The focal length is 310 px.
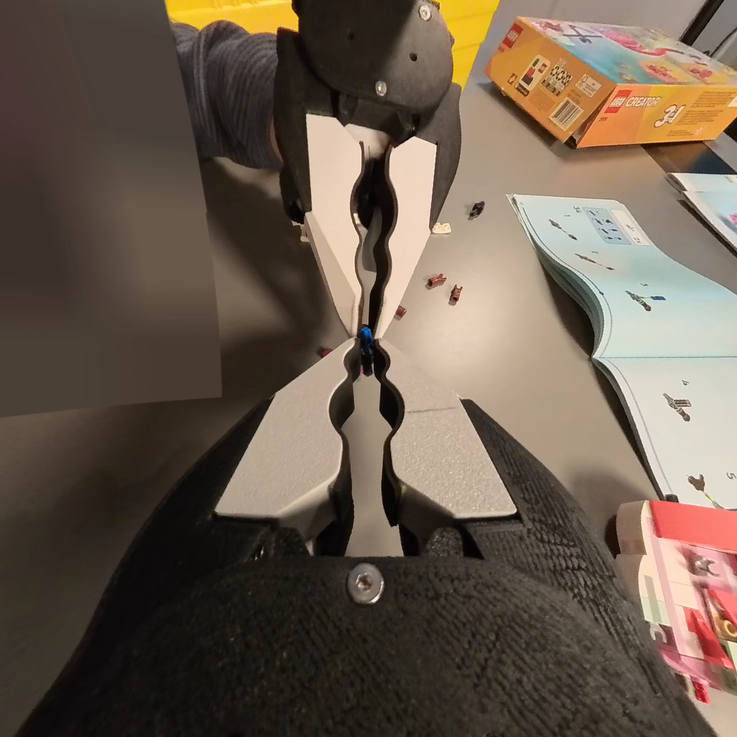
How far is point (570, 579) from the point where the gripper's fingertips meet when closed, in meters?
0.117

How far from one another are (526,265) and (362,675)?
0.939ft

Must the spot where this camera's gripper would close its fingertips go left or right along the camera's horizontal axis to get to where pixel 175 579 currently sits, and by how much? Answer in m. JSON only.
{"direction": "left", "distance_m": 0.034}

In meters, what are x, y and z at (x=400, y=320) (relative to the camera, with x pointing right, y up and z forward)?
(0.023, 0.033, 0.215)

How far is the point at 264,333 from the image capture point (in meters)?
0.197

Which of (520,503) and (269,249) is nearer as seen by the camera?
(520,503)

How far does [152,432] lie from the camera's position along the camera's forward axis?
0.524 feet

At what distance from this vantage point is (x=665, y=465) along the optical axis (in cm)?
18.0

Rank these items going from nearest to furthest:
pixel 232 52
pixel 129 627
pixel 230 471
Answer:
1. pixel 129 627
2. pixel 230 471
3. pixel 232 52

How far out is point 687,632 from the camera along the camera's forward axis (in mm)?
122

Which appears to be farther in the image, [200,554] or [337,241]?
[337,241]

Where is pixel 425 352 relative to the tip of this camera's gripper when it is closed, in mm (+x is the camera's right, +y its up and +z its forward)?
(38, -3, 51)

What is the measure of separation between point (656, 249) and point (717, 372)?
5.42 inches

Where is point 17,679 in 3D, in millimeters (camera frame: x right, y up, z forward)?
(-127, -113, 112)

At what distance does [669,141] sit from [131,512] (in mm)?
681

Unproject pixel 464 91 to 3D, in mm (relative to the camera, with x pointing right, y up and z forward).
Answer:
(131, 380, 424)

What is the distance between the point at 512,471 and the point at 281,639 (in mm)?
56

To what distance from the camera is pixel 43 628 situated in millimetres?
119

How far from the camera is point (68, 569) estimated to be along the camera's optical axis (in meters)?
0.129

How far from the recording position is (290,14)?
0.989ft

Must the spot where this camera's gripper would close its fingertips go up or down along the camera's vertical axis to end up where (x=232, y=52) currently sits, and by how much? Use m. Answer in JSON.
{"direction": "up", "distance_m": 0.188}

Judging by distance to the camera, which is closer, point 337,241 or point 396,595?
point 396,595

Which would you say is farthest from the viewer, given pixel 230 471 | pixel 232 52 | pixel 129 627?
pixel 232 52

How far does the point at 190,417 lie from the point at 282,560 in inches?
5.47

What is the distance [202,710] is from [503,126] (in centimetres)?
52.2

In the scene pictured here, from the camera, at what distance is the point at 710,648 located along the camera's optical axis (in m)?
0.118

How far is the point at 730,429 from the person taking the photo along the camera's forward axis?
196 mm
